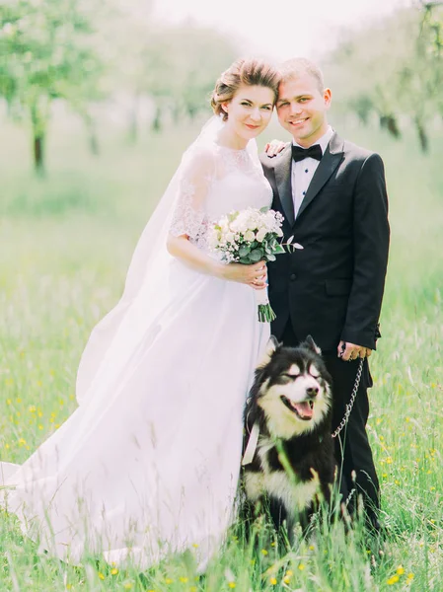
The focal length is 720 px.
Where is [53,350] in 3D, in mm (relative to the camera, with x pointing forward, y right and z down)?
(7117, -1656, 541)

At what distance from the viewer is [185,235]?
4.09 metres

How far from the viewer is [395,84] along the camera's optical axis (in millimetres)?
17656

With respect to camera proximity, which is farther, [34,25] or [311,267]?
[34,25]

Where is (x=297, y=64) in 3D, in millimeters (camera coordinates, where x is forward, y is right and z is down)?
(4020, 424, -1290)

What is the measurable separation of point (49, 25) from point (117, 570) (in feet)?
56.6

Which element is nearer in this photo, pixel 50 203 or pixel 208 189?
pixel 208 189

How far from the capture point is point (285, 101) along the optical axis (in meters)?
4.04

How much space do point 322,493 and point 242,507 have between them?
46 cm

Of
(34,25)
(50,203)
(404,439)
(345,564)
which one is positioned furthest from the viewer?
(50,203)

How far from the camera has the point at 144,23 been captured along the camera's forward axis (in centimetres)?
3859

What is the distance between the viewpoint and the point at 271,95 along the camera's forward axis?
402 cm

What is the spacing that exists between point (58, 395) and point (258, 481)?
2.72 metres

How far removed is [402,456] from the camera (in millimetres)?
4660

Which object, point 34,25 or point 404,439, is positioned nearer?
point 404,439

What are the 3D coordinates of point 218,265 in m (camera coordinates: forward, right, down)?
(3.89, -0.02, -0.16)

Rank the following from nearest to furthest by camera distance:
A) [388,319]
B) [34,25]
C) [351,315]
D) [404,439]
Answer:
[351,315] → [404,439] → [388,319] → [34,25]

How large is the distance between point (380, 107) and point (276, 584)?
70.0 ft

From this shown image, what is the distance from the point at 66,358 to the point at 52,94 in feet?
50.1

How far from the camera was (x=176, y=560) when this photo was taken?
11.3 feet

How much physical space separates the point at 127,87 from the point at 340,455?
39745mm

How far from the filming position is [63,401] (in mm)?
5871

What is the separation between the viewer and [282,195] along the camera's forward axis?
13.4 ft
